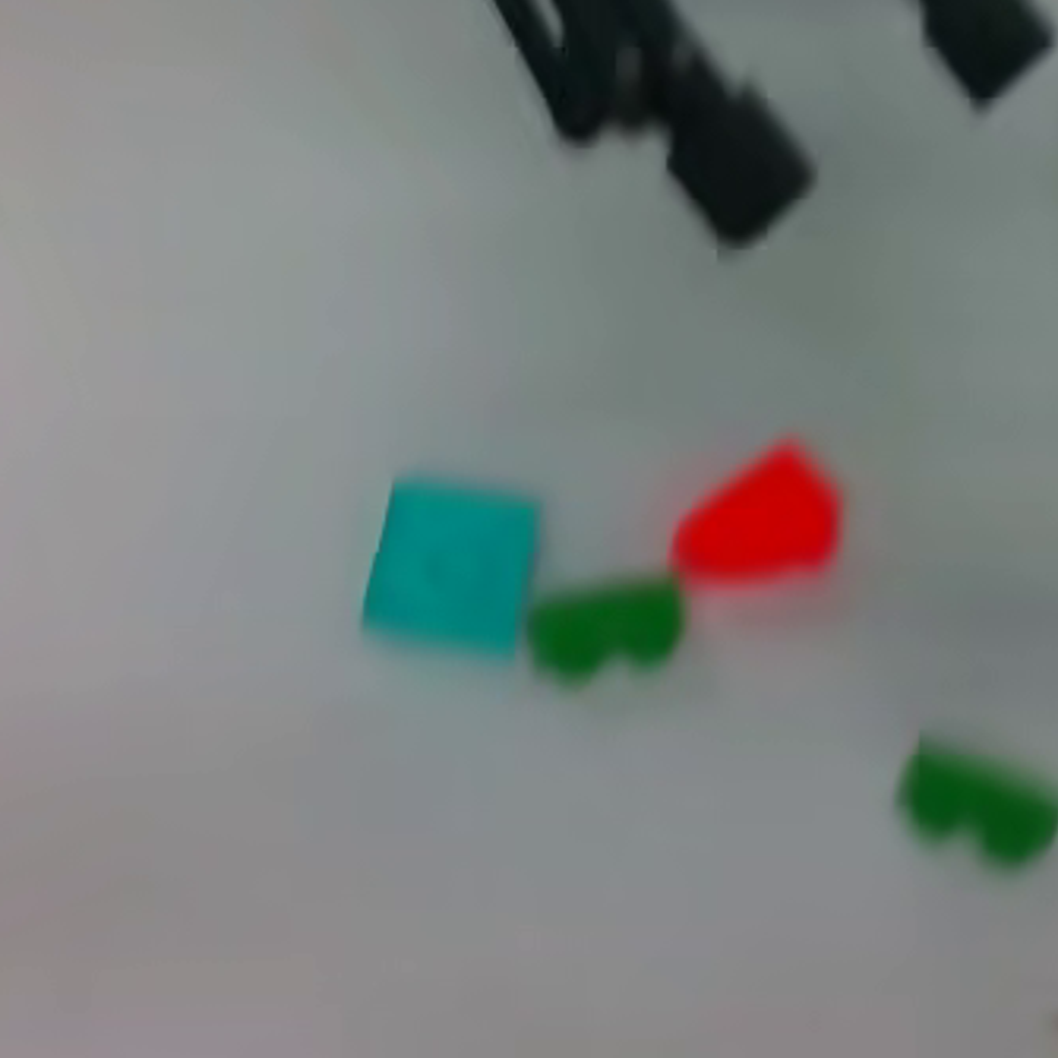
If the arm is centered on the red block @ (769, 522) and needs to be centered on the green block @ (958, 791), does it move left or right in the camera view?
Right
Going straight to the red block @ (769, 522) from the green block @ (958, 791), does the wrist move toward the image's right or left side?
Left
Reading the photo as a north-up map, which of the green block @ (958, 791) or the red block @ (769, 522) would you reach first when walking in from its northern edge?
The red block
